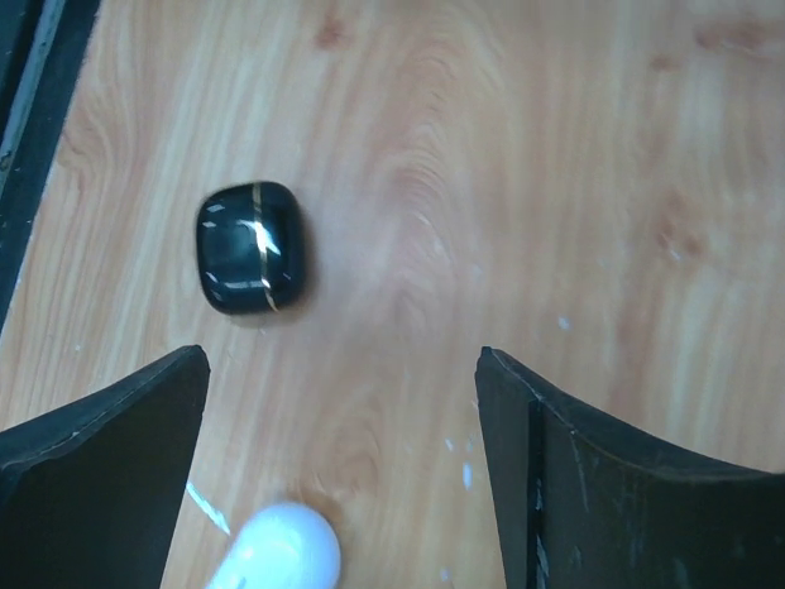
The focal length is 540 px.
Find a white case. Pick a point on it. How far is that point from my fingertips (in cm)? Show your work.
Where the fingertips would meet: at (334, 366), depth ≈ 14.9 cm
White case: at (274, 563), depth ≈ 19.1 cm
Forward = object depth − fingertip depth = 19.1 − 14.9 = 4.2 cm
Right of the fingertips ≈ -2.3 cm
Down from the fingertips ≈ 7.5 cm
Total distance = √(forward² + right² + down²) = √(4.2² + (-2.3)² + 7.5²) = 8.9 cm
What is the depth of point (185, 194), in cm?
24.1
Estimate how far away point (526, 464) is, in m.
0.10
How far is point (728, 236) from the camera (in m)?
0.21
